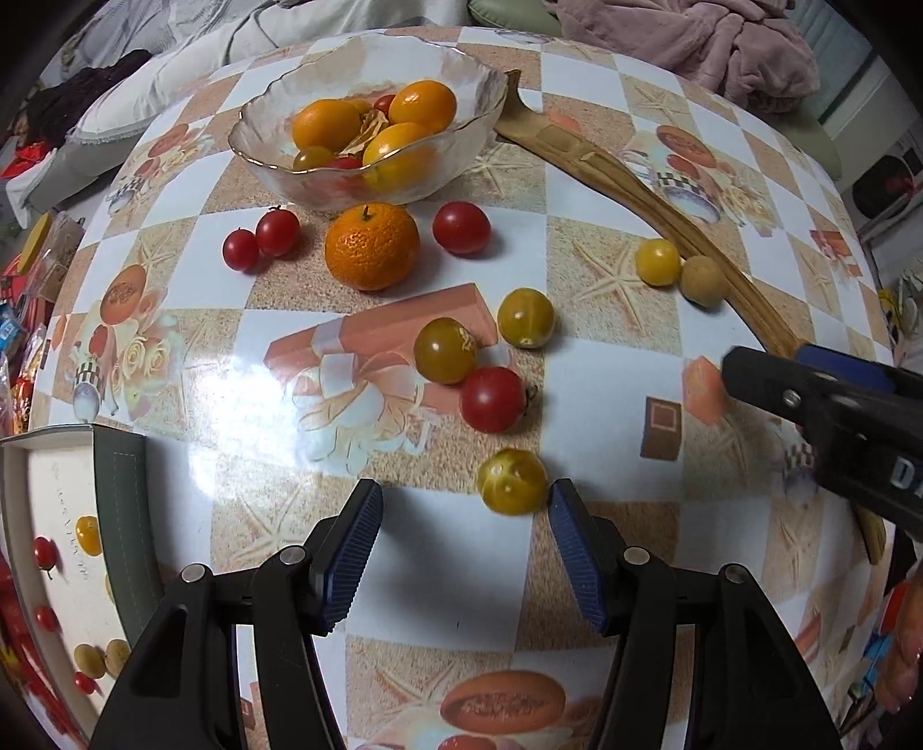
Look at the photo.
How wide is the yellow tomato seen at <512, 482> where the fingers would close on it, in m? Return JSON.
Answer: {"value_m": 0.024}
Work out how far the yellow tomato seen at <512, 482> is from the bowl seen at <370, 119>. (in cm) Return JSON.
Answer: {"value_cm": 17.5}
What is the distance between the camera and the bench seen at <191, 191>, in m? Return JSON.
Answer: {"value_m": 0.154}
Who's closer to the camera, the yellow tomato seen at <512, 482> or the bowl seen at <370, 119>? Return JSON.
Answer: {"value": "yellow tomato"}
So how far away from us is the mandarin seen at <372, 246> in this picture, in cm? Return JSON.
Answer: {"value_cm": 11.5}
